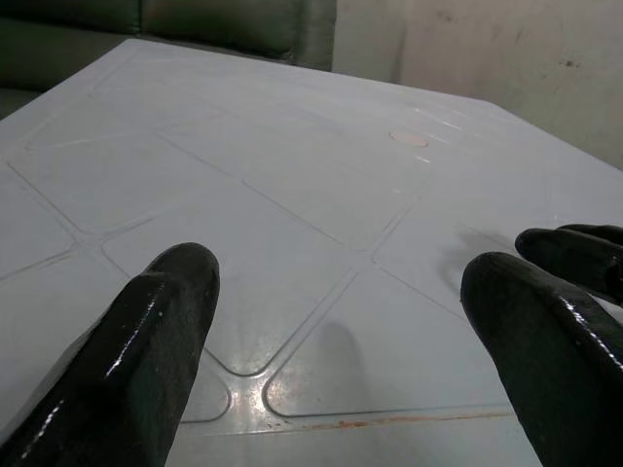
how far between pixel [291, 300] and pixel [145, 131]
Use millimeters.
~231 millimetres

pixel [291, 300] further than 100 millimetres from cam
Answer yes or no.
yes

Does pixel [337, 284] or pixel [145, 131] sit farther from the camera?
pixel [145, 131]

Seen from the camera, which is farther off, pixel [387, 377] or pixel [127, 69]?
pixel [127, 69]

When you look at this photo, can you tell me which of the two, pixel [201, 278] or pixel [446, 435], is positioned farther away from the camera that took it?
pixel [446, 435]

